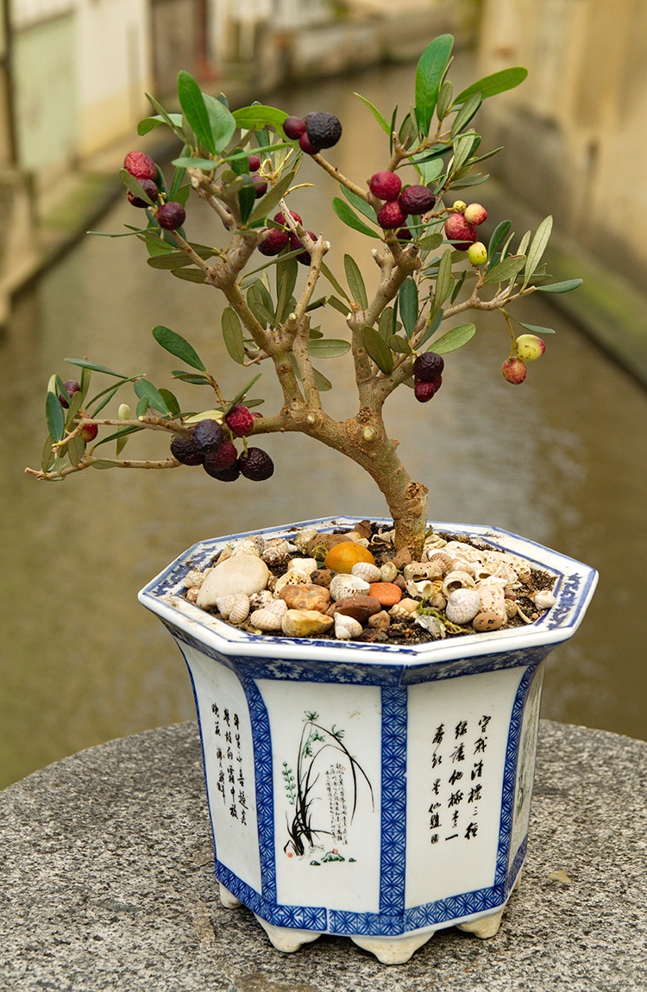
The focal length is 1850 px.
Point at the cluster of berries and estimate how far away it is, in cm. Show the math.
Location: (223, 448)
Opposite edges: (173, 438), (273, 462)
Apparent span = sqrt((273 - 173)^2 + (462 - 438)^2) = 103 px
Actual span: about 4.5 cm
Distance from the camera = focal length * actual span / apparent span = 1850 * 4.5 / 103 = 80.8 cm
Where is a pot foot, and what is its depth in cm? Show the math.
Location: (393, 946)
Opposite edges: (358, 946), (433, 935)
Apparent span = sqrt((433 - 358)^2 + (946 - 935)^2) = 76 px
Actual span: about 3.3 cm
Distance from the camera = focal length * actual span / apparent span = 1850 * 3.3 / 76 = 80.3 cm
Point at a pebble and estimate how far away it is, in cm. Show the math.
Location: (233, 579)
Opposite edges: (197, 595), (265, 564)
Apparent span = sqrt((265 - 197)^2 + (595 - 564)^2) = 75 px
Actual span: about 3.3 cm
Distance from the camera = focal length * actual span / apparent span = 1850 * 3.3 / 75 = 81.4 cm
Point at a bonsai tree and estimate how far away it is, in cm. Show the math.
Location: (309, 284)
Opposite edges: (47, 479), (523, 78)
Apparent span = sqrt((523 - 47)^2 + (479 - 78)^2) = 622 px
Actual span: about 27.6 cm
Distance from the camera = focal length * actual span / apparent span = 1850 * 27.6 / 622 = 82.1 cm
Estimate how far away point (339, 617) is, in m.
0.797
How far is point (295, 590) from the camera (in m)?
0.822
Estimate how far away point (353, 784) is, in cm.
80.1
